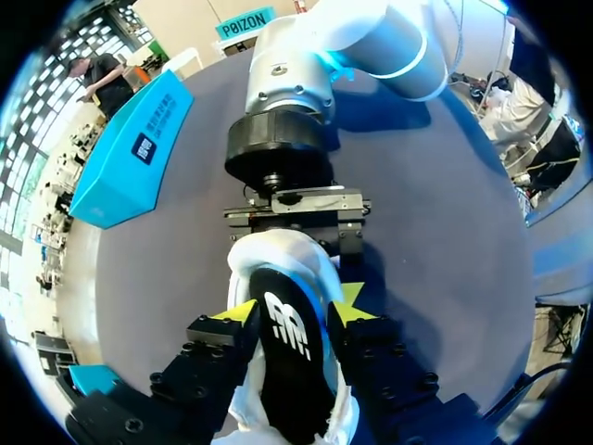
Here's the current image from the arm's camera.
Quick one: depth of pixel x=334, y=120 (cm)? Pixel x=334, y=120 sits about 26.7 cm away.
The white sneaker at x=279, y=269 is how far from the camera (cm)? It's about 11.0 cm away.
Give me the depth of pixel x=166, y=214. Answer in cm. Close to 29.4 cm.
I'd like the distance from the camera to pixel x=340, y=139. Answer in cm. Pixel x=340, y=139 sits about 25.2 cm away.
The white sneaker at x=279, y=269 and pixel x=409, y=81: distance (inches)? approx 9.3 in
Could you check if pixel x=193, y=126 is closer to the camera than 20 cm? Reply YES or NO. NO.
